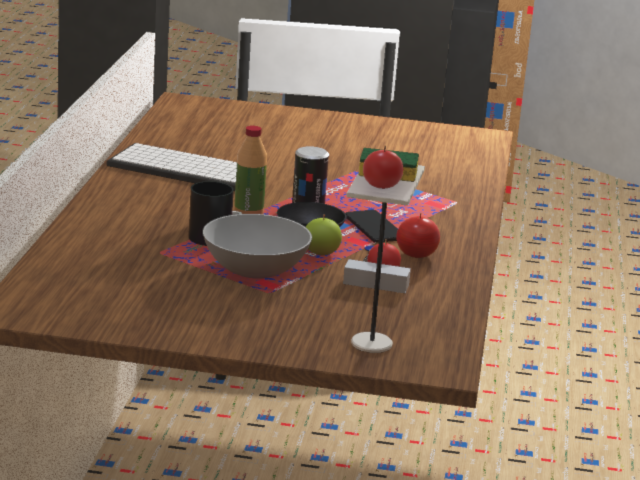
Q: distance between the phone at (371, 225) and the keyboard at (174, 164)? Give it in metres. Tell me briefly. Somewhere around 0.47 m.
I need to know: is the bowl at (256, 241) over 2 m from the camera? Return a boolean. true
So how far away from us is the phone at (371, 225) in this picture? Give it in metres. Tell me briefly. 3.13 m or so.
Is the can at (310, 175) further back in the scene than the spot at pixel (243, 346)? Return a boolean. true
How far away does the keyboard at (174, 164) sit from the point where this was shot? Give it in metres. Tell me briefly. 3.35 m.
